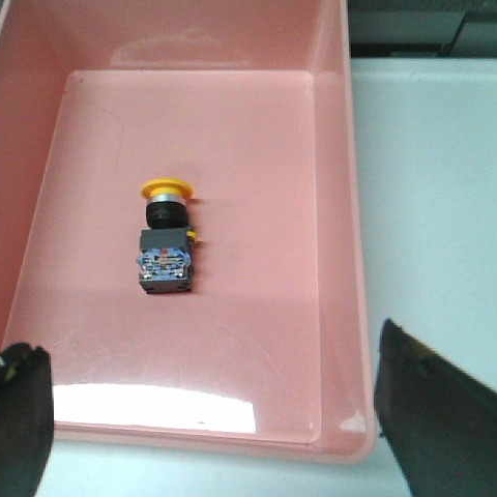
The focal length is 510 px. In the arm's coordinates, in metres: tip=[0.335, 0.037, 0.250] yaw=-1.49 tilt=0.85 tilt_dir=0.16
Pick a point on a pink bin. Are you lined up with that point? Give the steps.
Pink bin: pixel (107, 95)
Where the gripper would land if it went straight down: (239, 444)
Offset right in the picture: about -0.104 m
Offset up in the picture: about 0.290 m
Picture right, in the arm's axes = (cos(yaw), sin(yaw)) = (cos(-1.49), sin(-1.49)) = (0.081, -0.997)
Picture up, in the arm's axes = (-sin(yaw), cos(yaw)) = (0.997, 0.081)
Move = offset right * picture right + offset up * picture up = -0.104 * (0.081, -0.997) + 0.290 * (0.997, 0.081) = (0.281, 0.127) m
New position = tip + move = (0.335, 0.037) + (0.281, 0.127) = (0.616, 0.164) m
Distance to move = sqrt(0.281^2 + 0.127^2) = 0.308 m
Lined up (within 0.02 m)? 0.308 >= 0.02, so no
